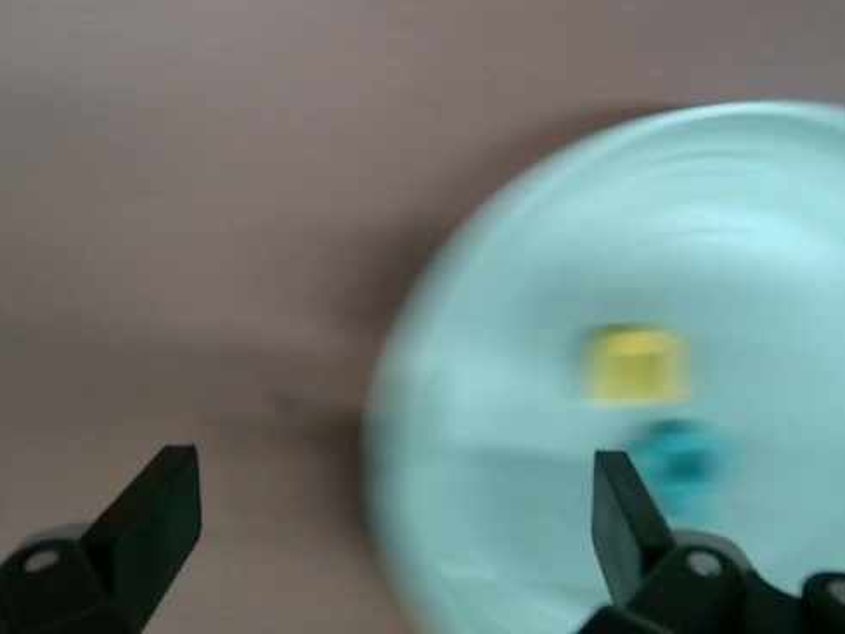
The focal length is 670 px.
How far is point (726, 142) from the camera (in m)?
0.192
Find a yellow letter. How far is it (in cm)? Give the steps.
Position in the image: (638, 364)
Opposite edges: (586, 366), (686, 366)
Apparent size = 686 - 586 = 100 px
Real size ≈ 3.2 cm
Distance = focal length × real size / apparent size = 670 × 3.2 / 100 = 21.4 cm
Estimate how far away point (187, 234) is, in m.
0.204
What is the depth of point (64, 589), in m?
0.095
